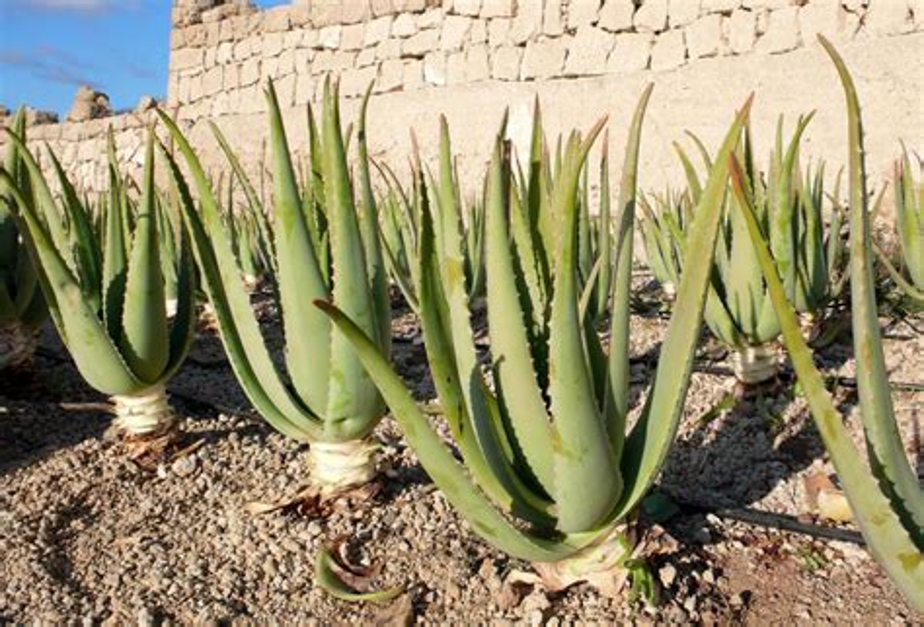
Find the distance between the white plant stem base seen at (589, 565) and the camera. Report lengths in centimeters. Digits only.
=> 148.0
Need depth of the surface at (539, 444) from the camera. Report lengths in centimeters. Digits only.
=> 141.0
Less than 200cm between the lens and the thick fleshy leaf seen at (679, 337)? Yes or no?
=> Yes
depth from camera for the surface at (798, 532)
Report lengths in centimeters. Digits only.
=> 165.8
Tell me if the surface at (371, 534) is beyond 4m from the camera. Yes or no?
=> No
